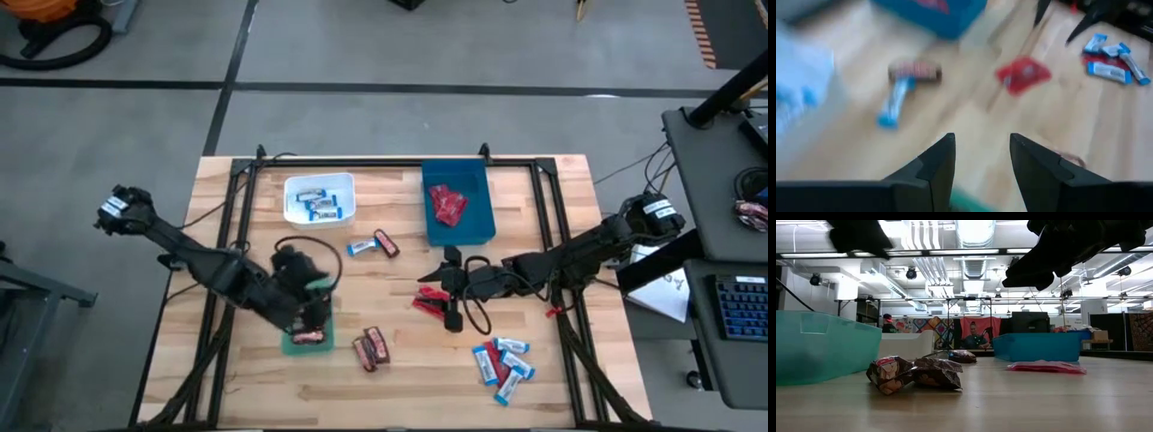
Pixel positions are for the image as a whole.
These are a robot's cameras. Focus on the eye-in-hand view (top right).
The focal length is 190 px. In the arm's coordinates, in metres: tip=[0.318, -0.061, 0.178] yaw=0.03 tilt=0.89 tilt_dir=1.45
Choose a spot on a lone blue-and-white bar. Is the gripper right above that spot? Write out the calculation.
Lone blue-and-white bar: pixel (894, 107)
Where the gripper would land: (950, 187)
Offset right in the picture ≈ -0.094 m
Offset up in the picture ≈ 0.111 m
Picture right, in the arm's axes = (cos(yaw), sin(yaw)) = (cos(0.03), sin(0.03)) = (1.000, 0.030)
Picture up, in the arm's axes = (-sin(yaw), cos(yaw)) = (-0.030, 1.000)
Move = offset right * picture right + offset up * picture up = -0.094 * (1.000, 0.030) + 0.111 * (-0.030, 1.000) = (-0.097, 0.108) m
Target = tip + move = (0.318, -0.061) + (-0.097, 0.108) = (0.221, 0.047) m
Length of the move = sqrt((-0.097)^2 + 0.108^2) = 0.145 m
Lined up (within 0.02 m)? 0.145 >= 0.02, so no
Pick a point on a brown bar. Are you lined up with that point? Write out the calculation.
Brown bar: pixel (915, 70)
Where the gripper would land: (950, 187)
Offset right in the picture ≈ -0.069 m
Offset up in the picture ≈ 0.180 m
Picture right, in the arm's axes = (cos(yaw), sin(yaw)) = (cos(0.03), sin(0.03)) = (1.000, 0.030)
Picture up, in the arm's axes = (-sin(yaw), cos(yaw)) = (-0.030, 1.000)
Move = offset right * picture right + offset up * picture up = -0.069 * (1.000, 0.030) + 0.180 * (-0.030, 1.000) = (-0.074, 0.178) m
Target = tip + move = (0.318, -0.061) + (-0.074, 0.178) = (0.244, 0.117) m
Length of the move = sqrt((-0.074)^2 + 0.178^2) = 0.193 m
Lined up (within 0.02 m)? 0.193 >= 0.02, so no
